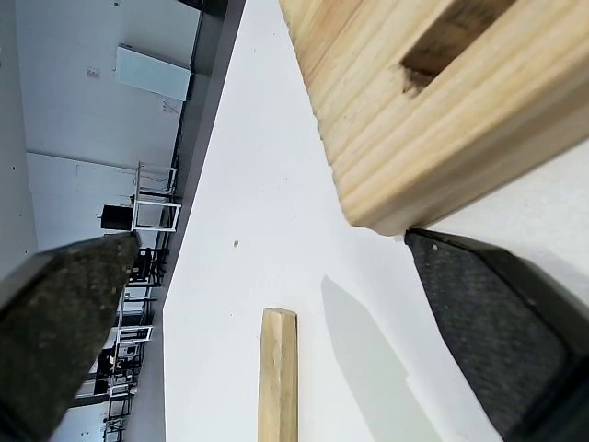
Are the camera and the spot at (350, 298) separated by more than 5 centimeters? Answer yes or no. Answer: Yes
Find the depth of the spot at (427, 198). Report lengths in centimeters. Roughly is fine. Just the number. Answer: 8
Would the spot at (306, 65) be farther from the viewpoint than the spot at (66, 289)? Answer yes or no. Answer: Yes
